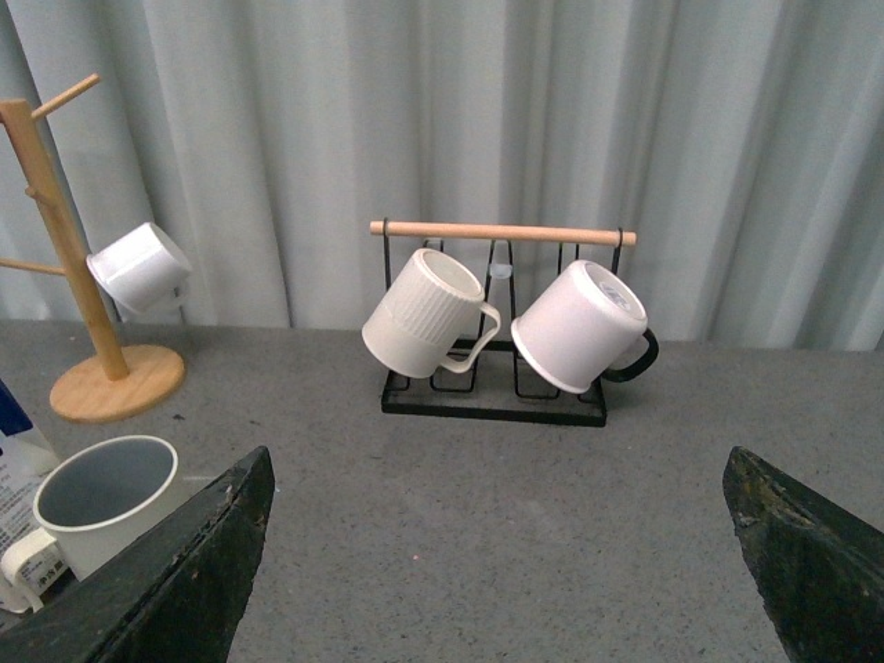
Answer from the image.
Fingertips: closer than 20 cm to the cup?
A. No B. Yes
A
